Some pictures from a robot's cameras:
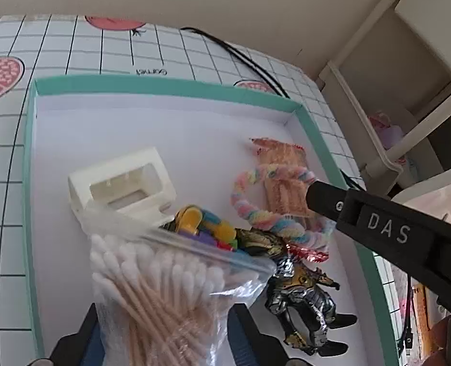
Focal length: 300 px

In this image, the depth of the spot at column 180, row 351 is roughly 105 millimeters.
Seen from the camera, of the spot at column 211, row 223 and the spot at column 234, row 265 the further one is the spot at column 211, row 223.
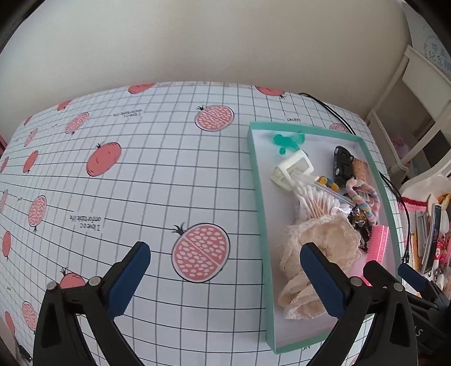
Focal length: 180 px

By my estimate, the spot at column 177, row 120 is 280 millimeters from the camera.
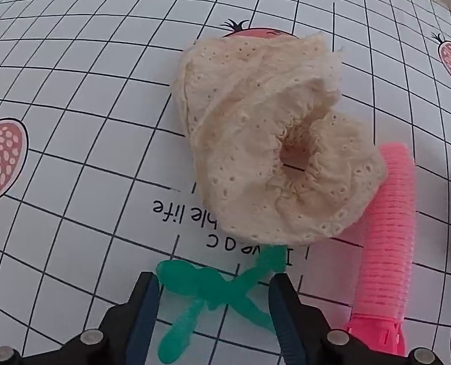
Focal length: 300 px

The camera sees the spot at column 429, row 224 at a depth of 140 millimeters.
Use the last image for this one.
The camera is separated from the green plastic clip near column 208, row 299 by 122 millimeters.
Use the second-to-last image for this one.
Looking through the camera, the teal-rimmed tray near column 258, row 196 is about 206 millimeters away.
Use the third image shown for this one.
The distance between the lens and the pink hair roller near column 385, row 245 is 109 millimeters.
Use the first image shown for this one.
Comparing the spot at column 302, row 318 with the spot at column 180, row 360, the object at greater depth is the spot at column 302, row 318.
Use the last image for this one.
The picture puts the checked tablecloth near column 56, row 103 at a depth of 157 millimeters.
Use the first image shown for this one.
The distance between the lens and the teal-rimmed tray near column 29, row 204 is 120 millimeters.
